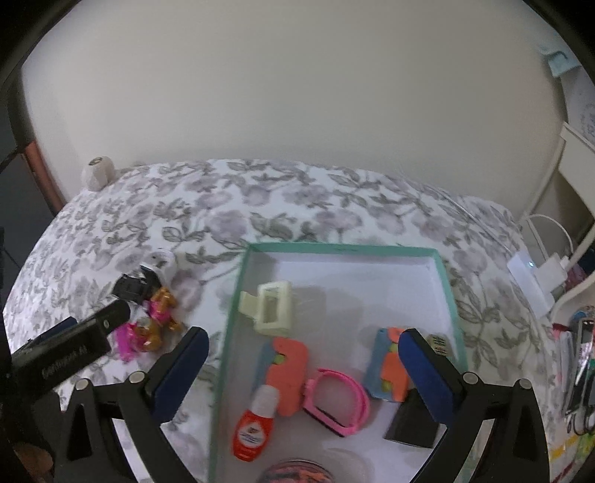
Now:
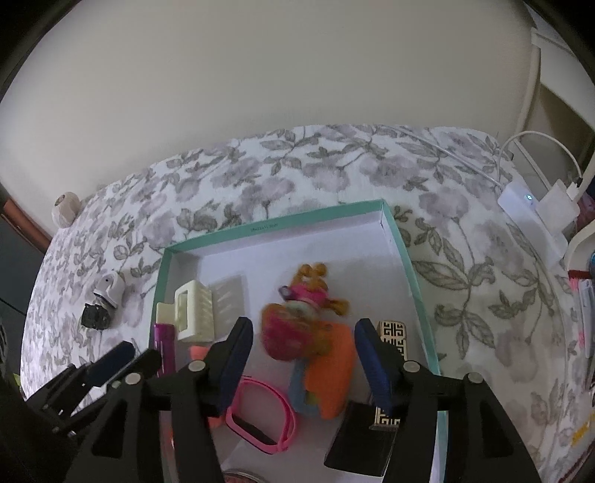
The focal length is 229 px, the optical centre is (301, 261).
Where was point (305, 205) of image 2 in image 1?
[371, 240]
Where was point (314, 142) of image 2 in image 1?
[375, 187]
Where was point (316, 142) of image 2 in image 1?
[377, 189]
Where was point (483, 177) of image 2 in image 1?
[498, 244]
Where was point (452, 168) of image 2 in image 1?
[477, 234]
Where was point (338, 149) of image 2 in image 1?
[395, 200]
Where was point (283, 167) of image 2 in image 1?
[352, 203]
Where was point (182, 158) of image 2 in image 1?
[247, 164]
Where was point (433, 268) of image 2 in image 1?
[460, 305]
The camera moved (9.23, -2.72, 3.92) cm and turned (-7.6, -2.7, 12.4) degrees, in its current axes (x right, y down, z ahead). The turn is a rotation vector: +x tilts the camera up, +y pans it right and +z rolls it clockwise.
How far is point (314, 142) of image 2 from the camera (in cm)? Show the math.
Same point in image 1: (375, 187)
Lens distortion: too large to triangulate
Depth ≈ 30.6 cm
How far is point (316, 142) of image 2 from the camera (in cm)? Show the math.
Same point in image 1: (377, 189)
Lens distortion: too large to triangulate
Depth ≈ 30.5 cm
